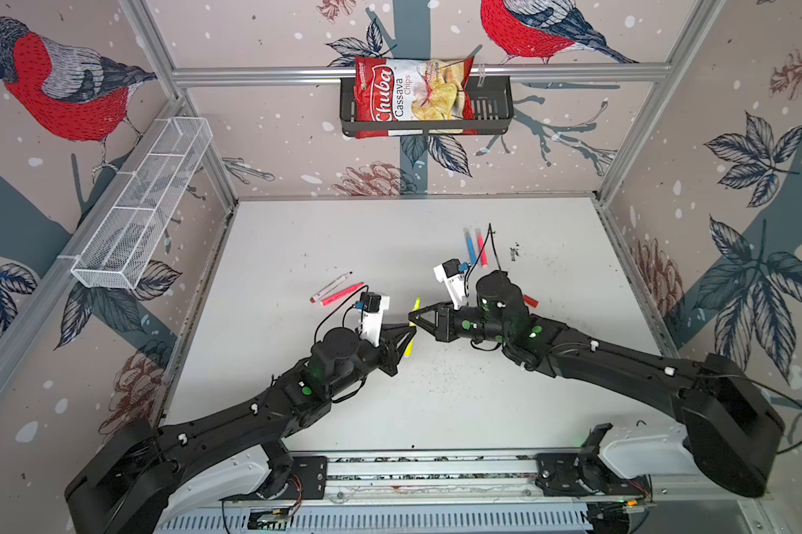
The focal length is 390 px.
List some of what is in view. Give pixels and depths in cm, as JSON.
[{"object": "black wire basket", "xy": [492, 98], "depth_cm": 96.1}, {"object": "red cassava chips bag", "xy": [389, 88], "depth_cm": 89.1}, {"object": "aluminium mounting rail", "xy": [356, 479], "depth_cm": 75.7}]
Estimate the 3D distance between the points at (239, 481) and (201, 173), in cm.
83.9
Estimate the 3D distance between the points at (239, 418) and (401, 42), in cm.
83.7
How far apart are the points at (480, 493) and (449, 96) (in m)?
0.815
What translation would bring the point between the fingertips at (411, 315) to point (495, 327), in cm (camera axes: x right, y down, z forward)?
13.5, -0.9, -13.4
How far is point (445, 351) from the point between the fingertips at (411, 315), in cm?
19.3
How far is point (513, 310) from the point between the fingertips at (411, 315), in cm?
23.0
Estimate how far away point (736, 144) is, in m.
0.762
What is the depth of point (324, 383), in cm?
60.6
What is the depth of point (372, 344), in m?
0.700
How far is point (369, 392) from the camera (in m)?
0.860
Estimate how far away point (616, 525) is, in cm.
70.7
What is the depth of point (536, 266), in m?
1.074
